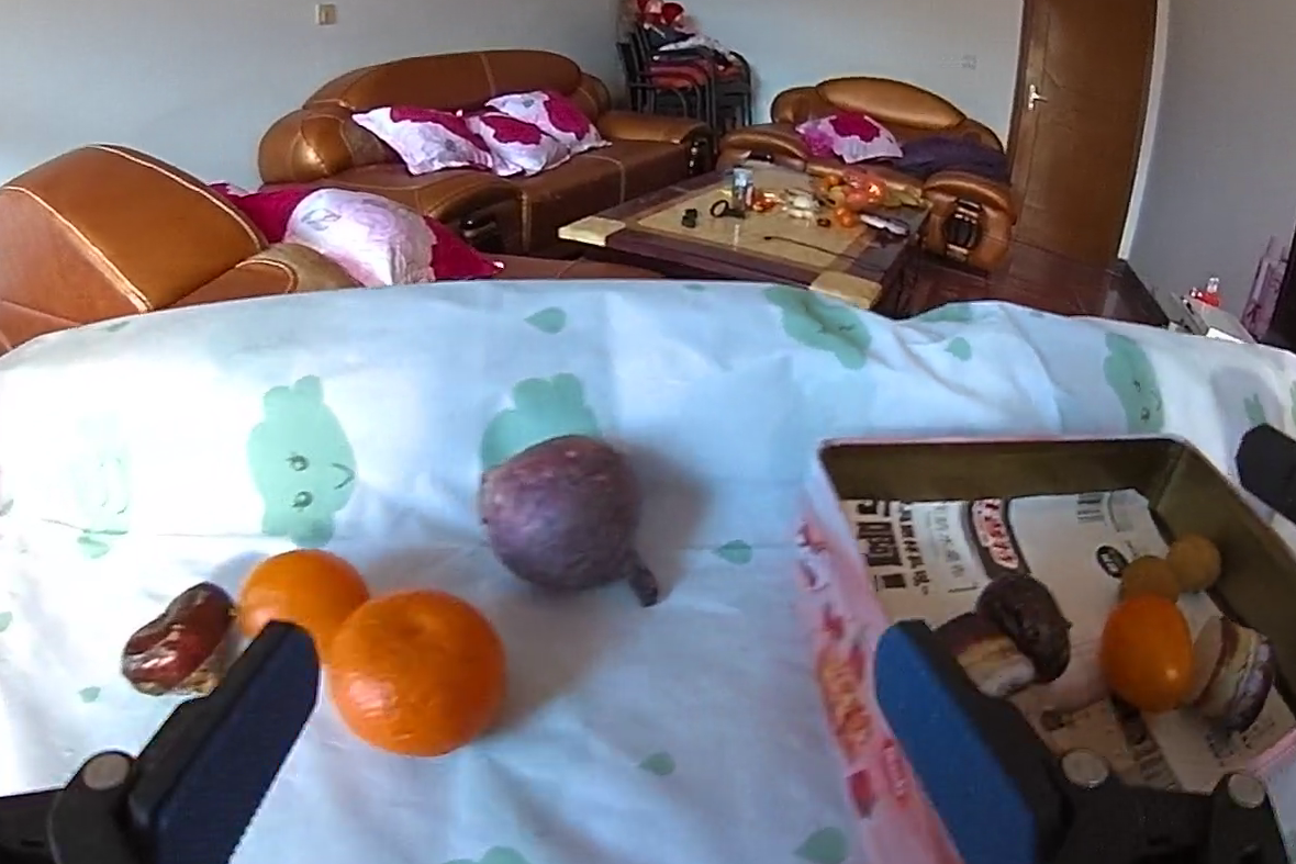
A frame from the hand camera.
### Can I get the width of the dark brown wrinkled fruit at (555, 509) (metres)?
About 0.046 m

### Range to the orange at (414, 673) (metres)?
About 0.149 m

